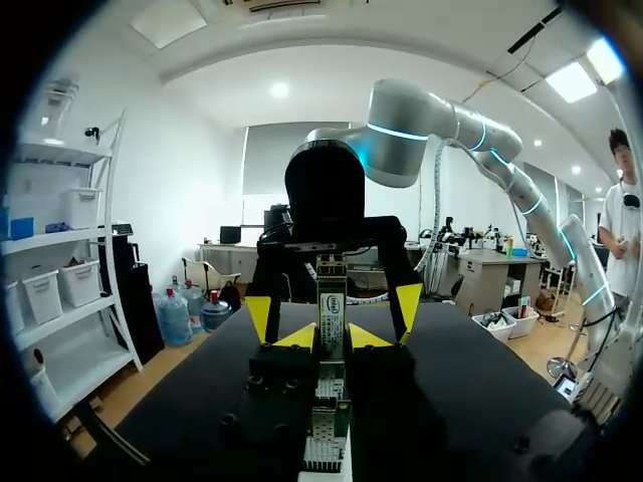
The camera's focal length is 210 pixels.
How far is the spot at (219,196) from me, looking through this camera? (Unit: m)
=> 2.8
Camera distance of the spot at (229,197)? (Unit: m)
=> 3.0
What's the camera's distance to the spot at (207,236)? (Unit: m)
=> 2.6
Tell me the distance from the viewpoint to the spot at (209,158). (Unit: m)
=> 2.5
The spot at (420,235) — depth? (Unit: m)
=> 2.4
At what distance from the camera does the spot at (383,148) appear? (Unit: m)
=> 0.3
The spot at (229,197) is how far from the spot at (207,236)? (Unit: m)
=> 0.8
i need the depth for the spot at (249,166)
(Unit: m)
=> 3.0
